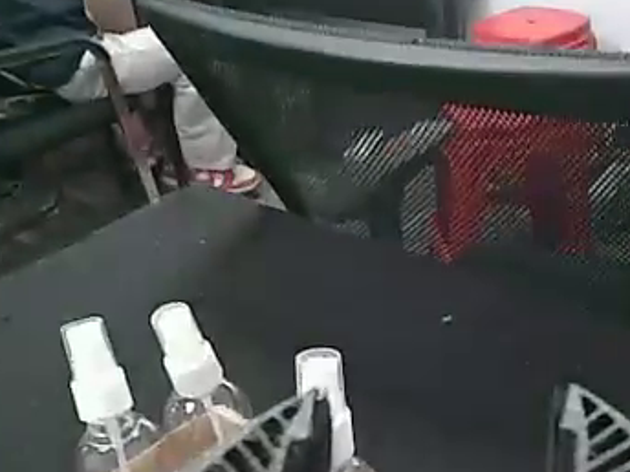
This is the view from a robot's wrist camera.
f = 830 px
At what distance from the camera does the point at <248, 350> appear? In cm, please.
57.7
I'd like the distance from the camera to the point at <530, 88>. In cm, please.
45.7
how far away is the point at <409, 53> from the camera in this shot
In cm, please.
49.7
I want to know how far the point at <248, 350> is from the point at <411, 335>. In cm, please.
11.3
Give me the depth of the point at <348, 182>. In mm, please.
641
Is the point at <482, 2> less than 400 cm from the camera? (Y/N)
Y
